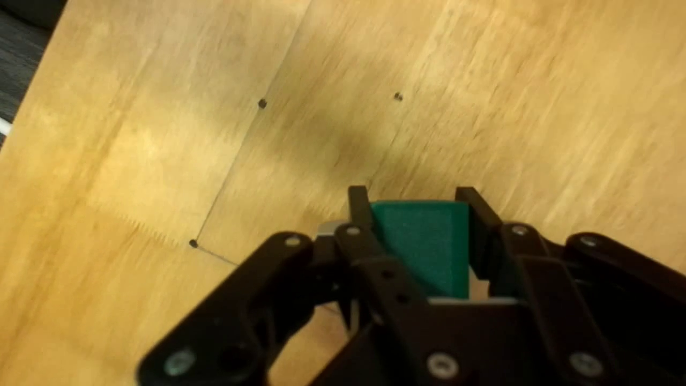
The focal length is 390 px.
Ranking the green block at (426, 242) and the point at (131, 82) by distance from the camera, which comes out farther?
The point at (131, 82).
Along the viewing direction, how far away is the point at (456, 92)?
Around 26.1 cm.
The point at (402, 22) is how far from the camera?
Around 26.2 cm.
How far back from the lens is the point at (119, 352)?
Around 27.3 cm.
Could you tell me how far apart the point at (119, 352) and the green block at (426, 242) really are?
Around 24.4 cm.
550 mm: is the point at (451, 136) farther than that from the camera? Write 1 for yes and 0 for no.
0
